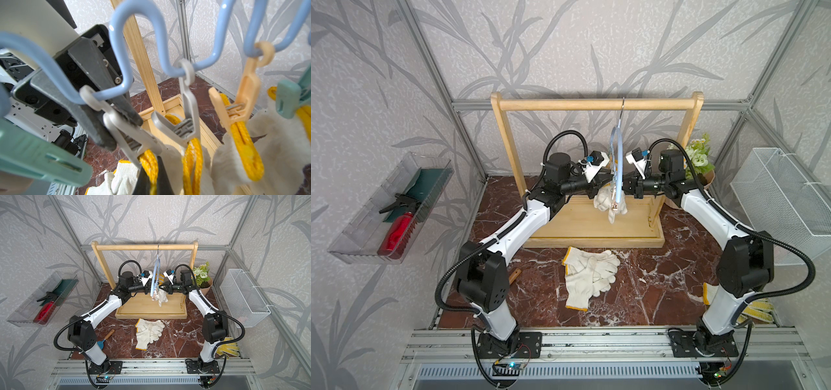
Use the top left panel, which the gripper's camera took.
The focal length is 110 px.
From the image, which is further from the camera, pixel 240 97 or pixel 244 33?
pixel 244 33

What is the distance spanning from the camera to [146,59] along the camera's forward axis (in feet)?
1.184

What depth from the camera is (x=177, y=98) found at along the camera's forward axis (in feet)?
1.672

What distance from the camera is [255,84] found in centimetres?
6.8

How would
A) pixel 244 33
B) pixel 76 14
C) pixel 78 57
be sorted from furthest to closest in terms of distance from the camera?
1. pixel 76 14
2. pixel 244 33
3. pixel 78 57

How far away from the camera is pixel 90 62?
0.085 m

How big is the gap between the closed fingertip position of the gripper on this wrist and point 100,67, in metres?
0.083

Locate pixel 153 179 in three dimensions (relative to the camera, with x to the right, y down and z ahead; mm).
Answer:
(1, 47, 68)

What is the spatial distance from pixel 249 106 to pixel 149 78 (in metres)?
0.340

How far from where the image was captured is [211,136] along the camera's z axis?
33.1cm

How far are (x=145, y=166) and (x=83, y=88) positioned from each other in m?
0.064

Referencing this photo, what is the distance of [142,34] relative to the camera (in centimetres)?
62.5

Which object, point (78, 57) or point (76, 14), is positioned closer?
point (78, 57)

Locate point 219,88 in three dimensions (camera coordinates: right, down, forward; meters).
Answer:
(0.333, -0.047, 0.538)

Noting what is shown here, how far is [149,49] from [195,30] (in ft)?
0.880

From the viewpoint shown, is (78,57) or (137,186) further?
(78,57)

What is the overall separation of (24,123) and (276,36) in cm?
76.1

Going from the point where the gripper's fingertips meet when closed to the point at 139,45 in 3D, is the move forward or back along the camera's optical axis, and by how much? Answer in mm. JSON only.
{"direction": "forward", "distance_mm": 240}

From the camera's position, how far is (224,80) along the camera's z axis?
52.2 centimetres

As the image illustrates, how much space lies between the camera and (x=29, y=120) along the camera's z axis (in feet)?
1.170

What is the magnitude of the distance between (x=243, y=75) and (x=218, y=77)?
55.5cm

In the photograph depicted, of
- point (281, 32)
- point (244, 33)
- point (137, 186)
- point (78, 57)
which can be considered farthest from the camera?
point (244, 33)

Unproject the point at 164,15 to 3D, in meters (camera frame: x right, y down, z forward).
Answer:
(0.067, -0.421, 0.599)

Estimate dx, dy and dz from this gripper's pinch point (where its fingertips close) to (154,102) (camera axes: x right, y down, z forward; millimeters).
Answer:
(12, -35, 366)

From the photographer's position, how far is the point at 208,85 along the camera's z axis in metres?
0.568

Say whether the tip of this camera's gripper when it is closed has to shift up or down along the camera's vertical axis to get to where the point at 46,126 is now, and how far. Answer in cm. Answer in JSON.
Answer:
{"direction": "down", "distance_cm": 4.4}

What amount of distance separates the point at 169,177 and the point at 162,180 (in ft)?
0.068
